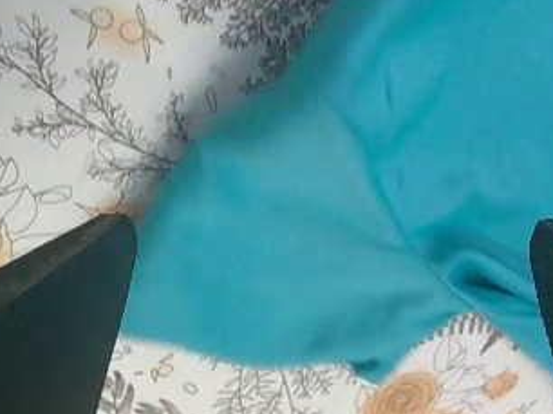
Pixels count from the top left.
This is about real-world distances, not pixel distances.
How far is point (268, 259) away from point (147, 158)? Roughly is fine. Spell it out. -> Six centimetres.
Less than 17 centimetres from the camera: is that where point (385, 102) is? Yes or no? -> No.
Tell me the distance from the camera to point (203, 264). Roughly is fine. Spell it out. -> Twenty-five centimetres.
